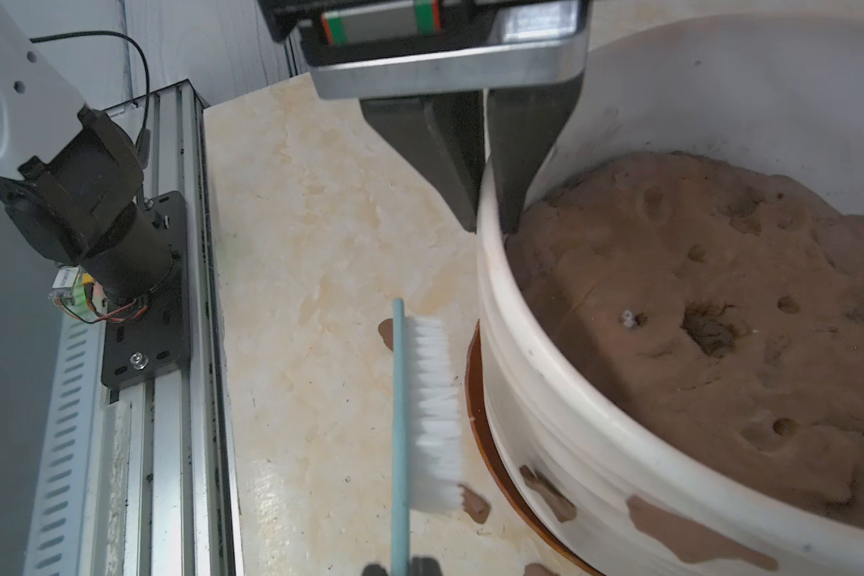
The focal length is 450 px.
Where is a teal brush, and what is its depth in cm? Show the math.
Location: (425, 398)
Edges: (392, 485), (460, 485)
Span in the image = 460 - 392 = 68 px
True span ~ 1.6 cm
Depth = focal length * true span / span in the image = 450 * 1.6 / 68 = 10.6 cm
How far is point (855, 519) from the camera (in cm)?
12.9
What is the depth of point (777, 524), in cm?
8.8
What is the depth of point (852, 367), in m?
0.152
